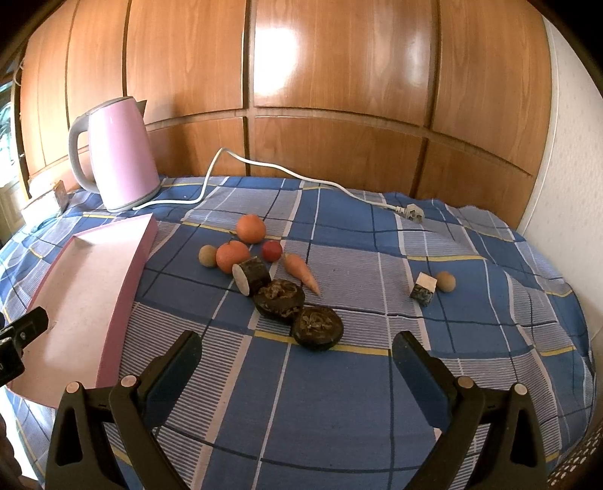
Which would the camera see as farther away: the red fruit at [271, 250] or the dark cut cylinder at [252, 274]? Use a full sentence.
Of the two, the red fruit at [271, 250] and the dark cut cylinder at [252, 274], the farther is the red fruit.
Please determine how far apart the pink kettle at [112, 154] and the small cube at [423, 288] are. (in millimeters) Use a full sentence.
Measured in 3D, the distance from the pink kettle at [112, 154] to the small cube at [423, 288] is 562 millimeters.
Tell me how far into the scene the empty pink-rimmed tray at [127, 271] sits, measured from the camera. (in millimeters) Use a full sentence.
From the lens, the empty pink-rimmed tray at [127, 271] is about 206 millimeters away.
